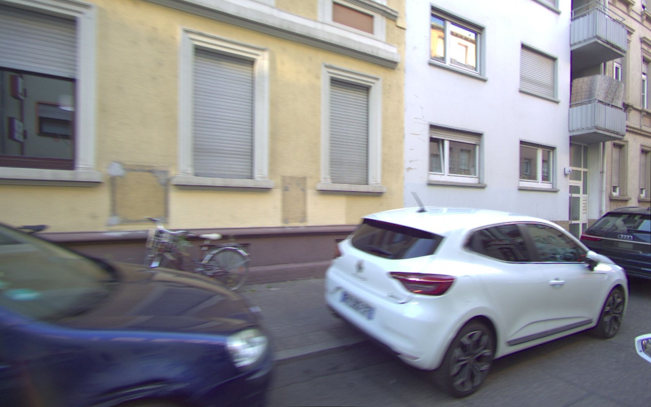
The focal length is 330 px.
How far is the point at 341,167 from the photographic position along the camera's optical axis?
683cm

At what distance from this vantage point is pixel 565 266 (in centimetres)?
349

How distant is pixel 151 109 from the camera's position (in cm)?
491

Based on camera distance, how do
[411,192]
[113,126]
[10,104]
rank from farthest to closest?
[10,104] → [411,192] → [113,126]

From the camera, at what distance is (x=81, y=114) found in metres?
4.51

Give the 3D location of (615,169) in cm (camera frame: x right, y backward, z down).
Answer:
(1128, -1308, -137)

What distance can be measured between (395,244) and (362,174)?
4.36 m

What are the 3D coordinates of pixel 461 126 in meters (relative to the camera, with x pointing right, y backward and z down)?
(3.38, -8.41, -1.92)

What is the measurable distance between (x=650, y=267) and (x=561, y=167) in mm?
5925

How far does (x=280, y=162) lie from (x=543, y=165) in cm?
975

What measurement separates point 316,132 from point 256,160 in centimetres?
130

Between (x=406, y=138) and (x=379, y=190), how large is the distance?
1.43 m

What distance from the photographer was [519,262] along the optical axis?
3.16 meters

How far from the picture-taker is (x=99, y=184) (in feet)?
15.3

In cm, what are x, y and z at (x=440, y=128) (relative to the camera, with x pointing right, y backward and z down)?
(277, -818, -183)

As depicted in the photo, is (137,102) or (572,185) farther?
(572,185)

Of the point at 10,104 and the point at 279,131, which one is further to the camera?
the point at 10,104

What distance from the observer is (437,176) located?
26.6 feet

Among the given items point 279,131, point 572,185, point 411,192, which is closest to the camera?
point 279,131

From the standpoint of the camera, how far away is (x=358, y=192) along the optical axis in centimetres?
682

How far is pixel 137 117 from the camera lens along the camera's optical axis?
4.85 metres

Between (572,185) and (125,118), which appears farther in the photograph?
(572,185)

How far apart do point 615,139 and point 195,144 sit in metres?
15.1
